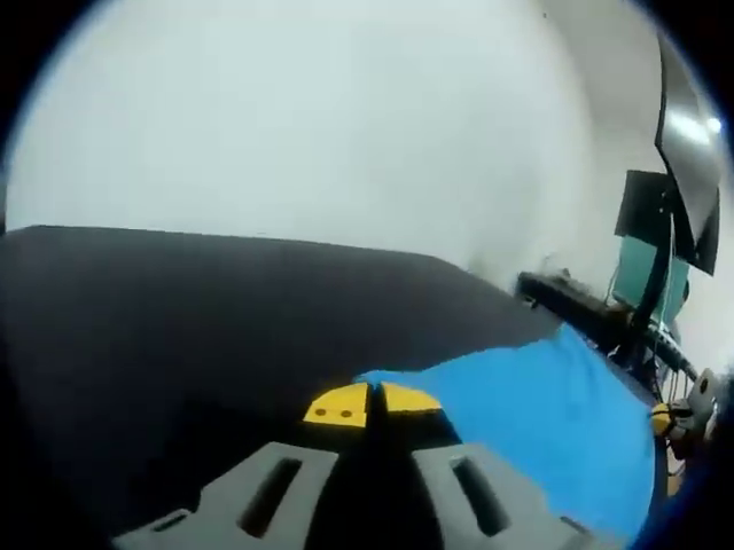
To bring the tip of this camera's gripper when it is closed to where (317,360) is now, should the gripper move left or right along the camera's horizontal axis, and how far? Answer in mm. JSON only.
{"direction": "left", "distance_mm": 36}

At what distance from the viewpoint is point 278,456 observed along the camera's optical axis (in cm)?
5.0

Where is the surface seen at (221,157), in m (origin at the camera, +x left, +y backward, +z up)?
(0.244, -0.305, 0.192)

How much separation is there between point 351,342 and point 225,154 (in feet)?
1.161

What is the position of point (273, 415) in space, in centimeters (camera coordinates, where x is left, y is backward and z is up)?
(5.2, -10.4, -7.4)

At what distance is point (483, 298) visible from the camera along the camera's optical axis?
1.351ft

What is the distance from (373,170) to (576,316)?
1.088 meters

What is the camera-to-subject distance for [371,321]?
0.775ft

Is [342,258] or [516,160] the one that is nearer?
[342,258]

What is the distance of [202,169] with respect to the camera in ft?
0.967

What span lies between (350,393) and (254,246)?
31.1 centimetres

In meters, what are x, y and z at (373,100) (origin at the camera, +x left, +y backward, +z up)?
(-0.003, -0.385, 0.343)

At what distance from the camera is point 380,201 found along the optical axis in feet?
1.657

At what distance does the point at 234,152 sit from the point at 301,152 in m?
0.119

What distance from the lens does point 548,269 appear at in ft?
4.083

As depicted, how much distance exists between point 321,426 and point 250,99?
43.8 centimetres

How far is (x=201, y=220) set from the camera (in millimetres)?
333

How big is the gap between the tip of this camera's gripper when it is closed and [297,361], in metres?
0.059

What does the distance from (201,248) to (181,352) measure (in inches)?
8.41

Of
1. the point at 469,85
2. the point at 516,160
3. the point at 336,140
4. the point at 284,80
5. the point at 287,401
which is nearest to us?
the point at 287,401

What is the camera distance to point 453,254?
712 millimetres

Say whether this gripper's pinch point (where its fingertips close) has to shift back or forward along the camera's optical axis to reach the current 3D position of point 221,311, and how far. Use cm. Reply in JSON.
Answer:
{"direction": "forward", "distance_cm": 5.2}

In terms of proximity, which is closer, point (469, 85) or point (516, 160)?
point (469, 85)

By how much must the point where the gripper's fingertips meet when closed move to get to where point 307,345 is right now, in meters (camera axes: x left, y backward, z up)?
(0.046, -0.051, -0.003)

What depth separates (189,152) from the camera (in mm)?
269

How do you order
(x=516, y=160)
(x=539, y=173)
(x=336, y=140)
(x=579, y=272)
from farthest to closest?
1. (x=579, y=272)
2. (x=539, y=173)
3. (x=516, y=160)
4. (x=336, y=140)

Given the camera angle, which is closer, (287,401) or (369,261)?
(287,401)
